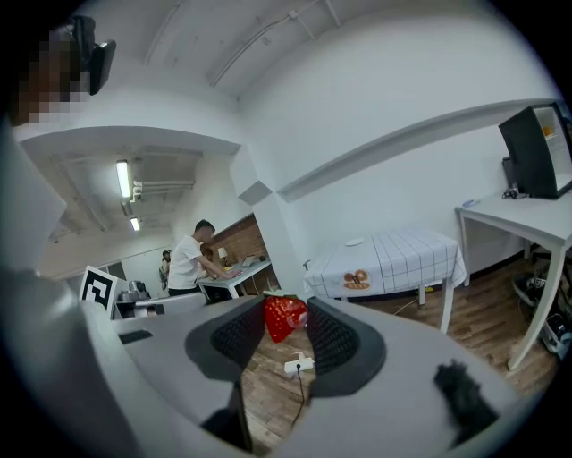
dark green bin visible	N
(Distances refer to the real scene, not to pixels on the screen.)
the point at (166,221) → the point at (219,223) length	393.5 cm
the point at (285,312) distance from lens	9.8 cm
red strawberry (x, y)	(284,316)
